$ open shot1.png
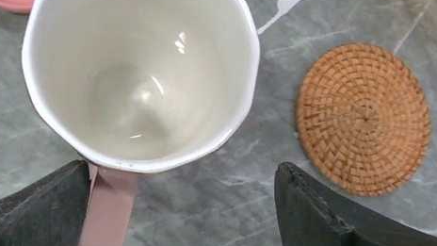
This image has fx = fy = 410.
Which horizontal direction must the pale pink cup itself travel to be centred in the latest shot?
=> Right
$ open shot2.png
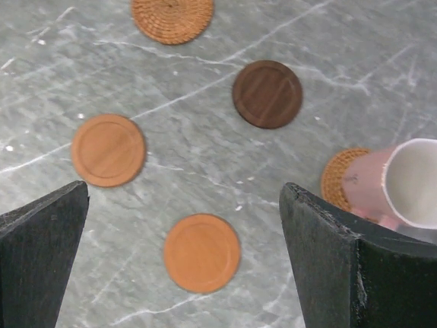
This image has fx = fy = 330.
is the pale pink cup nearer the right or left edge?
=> Right
